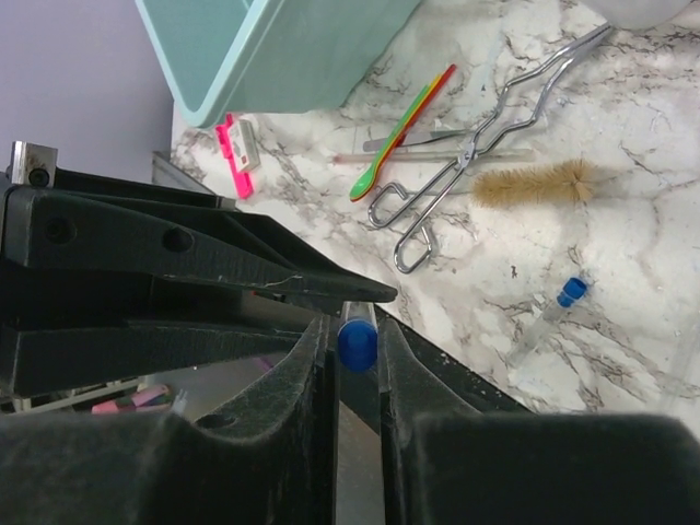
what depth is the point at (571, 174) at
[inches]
11.7
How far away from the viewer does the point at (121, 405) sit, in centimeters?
80.1
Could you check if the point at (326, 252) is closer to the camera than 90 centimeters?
Yes.
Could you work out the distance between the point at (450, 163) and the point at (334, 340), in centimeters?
27.4
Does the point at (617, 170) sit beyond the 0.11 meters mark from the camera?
Yes.
